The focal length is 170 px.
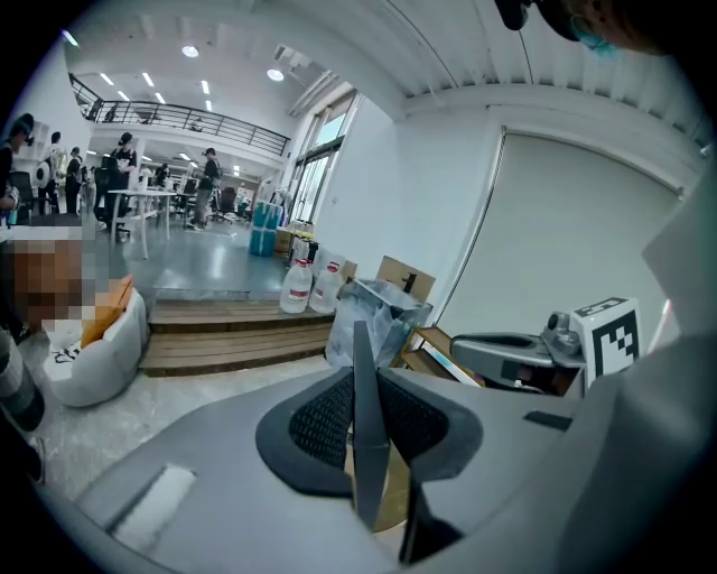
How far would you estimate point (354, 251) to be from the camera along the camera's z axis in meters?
2.10

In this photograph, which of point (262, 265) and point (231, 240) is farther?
point (231, 240)

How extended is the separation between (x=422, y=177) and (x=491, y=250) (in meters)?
0.92

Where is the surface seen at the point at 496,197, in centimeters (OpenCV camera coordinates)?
(117.1, -74.8, 113.8)

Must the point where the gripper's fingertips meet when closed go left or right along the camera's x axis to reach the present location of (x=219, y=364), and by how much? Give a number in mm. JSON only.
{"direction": "left", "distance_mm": 976}

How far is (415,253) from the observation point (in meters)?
1.47

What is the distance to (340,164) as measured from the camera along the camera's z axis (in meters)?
2.51

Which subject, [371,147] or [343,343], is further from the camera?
[371,147]

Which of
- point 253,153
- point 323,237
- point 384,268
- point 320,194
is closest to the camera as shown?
point 384,268

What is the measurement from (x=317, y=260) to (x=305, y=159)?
4562 millimetres

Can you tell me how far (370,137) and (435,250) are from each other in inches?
78.81

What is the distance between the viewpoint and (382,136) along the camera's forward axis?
5.926 feet

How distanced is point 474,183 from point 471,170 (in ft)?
0.41

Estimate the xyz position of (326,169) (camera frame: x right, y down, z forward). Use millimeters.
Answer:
(-812, -2670, 3467)

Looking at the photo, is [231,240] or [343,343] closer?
[343,343]

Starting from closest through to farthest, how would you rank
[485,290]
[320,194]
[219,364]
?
[219,364] < [485,290] < [320,194]

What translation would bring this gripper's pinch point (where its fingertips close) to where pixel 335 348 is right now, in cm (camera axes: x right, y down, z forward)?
(-22.4, 48.2, 124.4)

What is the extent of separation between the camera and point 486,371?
0.13m

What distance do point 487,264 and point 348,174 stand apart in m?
2.23

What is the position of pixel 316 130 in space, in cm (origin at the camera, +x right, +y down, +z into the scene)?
(-153.9, -527.2, 451.3)

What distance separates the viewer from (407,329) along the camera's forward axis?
112.4cm

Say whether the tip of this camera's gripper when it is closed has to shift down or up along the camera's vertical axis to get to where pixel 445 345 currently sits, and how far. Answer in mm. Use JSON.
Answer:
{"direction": "down", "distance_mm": 337}

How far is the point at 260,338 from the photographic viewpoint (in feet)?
4.18

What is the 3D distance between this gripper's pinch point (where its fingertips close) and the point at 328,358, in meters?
1.48

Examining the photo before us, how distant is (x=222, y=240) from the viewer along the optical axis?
8.928ft

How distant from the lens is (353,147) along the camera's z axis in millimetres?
2267

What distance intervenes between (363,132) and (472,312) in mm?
2862
